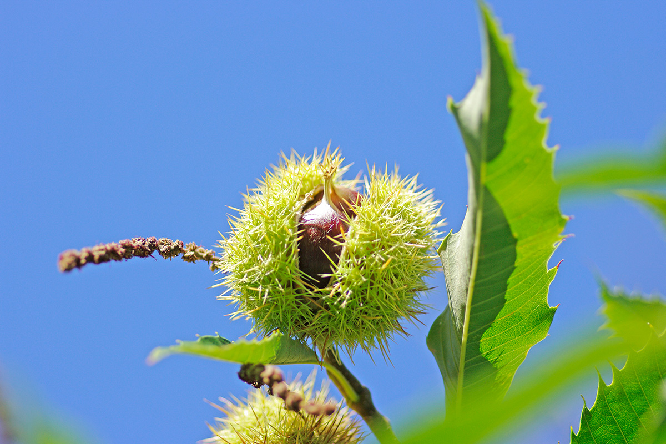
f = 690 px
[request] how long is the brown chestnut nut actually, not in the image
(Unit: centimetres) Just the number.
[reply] 3.5
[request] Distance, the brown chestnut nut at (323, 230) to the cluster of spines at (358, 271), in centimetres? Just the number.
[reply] 2.0
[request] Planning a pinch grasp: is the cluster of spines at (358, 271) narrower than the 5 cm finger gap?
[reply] no
